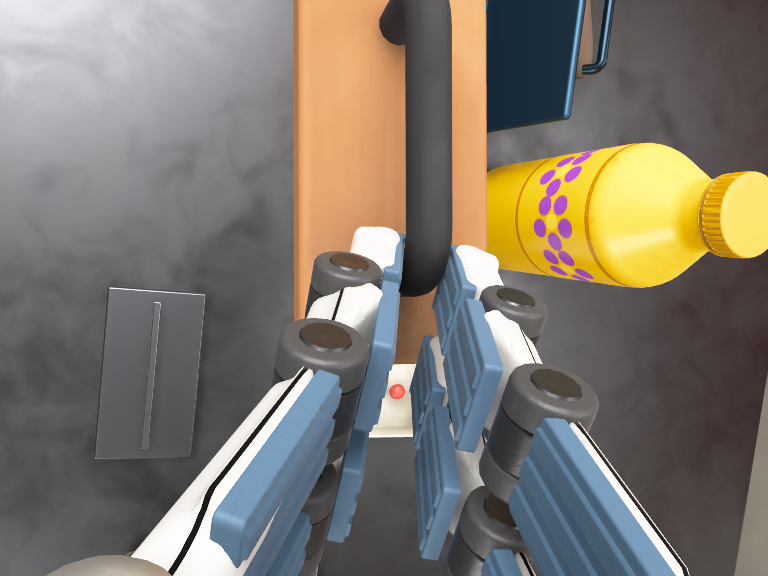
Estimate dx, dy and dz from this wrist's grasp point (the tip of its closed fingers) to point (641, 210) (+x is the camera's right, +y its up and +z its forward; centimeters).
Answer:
(17.1, 6.9, 25.7)

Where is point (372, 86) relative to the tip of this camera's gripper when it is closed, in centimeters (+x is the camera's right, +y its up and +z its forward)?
(-0.9, 7.6, 2.8)

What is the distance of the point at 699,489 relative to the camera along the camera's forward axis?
77.4cm

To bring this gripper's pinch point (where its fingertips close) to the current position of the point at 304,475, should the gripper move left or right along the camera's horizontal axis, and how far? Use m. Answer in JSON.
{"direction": "left", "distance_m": 0.017}

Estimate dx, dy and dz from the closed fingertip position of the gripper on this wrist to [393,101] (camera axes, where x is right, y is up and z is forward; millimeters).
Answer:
(-3, 72, 30)

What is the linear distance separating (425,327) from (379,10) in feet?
0.317

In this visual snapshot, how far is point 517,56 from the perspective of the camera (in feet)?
1.689

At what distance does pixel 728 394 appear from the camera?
2.541 feet

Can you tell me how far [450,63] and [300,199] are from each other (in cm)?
5.7

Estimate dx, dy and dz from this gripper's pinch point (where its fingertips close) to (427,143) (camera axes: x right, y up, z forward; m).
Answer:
(0.005, 0.051, -0.003)

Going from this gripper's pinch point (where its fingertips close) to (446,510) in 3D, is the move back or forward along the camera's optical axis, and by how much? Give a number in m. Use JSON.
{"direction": "back", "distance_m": 0.035}

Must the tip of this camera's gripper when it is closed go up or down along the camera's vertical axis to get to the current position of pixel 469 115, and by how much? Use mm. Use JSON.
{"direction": "up", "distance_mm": 69}

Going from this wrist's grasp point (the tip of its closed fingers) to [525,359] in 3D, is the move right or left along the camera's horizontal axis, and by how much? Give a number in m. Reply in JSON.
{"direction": "right", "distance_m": 0.020}

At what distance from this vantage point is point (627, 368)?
0.709 meters

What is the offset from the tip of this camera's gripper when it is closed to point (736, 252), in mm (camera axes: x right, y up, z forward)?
(214, 38, 218)

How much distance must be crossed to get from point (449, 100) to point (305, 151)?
0.152 feet

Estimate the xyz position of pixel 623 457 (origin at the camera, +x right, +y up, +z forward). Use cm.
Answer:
(29.4, -20.8, 72.1)

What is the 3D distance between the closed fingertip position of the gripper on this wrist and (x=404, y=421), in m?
0.475

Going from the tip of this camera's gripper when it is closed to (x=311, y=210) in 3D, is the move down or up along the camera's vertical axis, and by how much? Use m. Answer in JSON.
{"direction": "up", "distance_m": 0.038}

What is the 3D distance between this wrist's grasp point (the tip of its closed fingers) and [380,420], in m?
0.464
